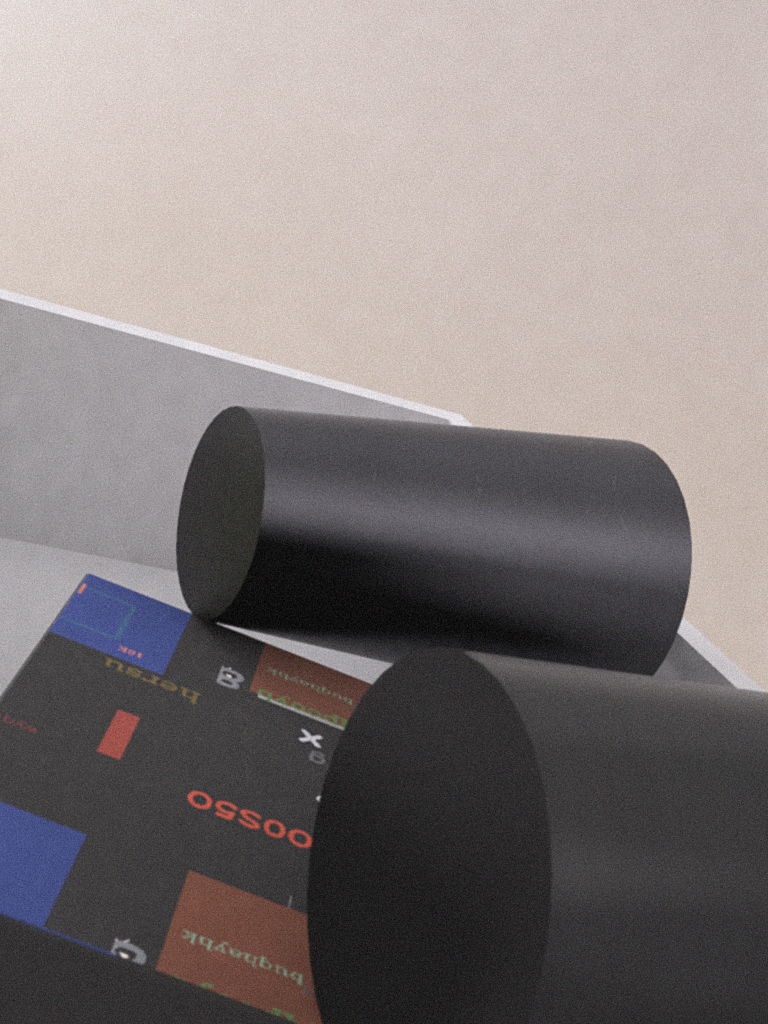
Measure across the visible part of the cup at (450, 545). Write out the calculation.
Actual span ≈ 12.1 cm
Opposite edges: (177, 522), (691, 567)
Apparent span = √((691 − 177)² + (567 − 522)²) = 516 px
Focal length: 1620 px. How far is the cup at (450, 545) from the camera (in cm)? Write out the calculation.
Distance from the camera = focal length × actual span ÷ apparent span = 1620 × 12.1 ÷ 516 = 38.0 cm
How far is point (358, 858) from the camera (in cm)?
24.2
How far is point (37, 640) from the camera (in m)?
0.437
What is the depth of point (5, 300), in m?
0.460
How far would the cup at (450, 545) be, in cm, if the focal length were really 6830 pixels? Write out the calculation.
Distance from the camera = focal length × actual span ÷ apparent span = 6830 × 12.1 ÷ 516 = 160.2 cm
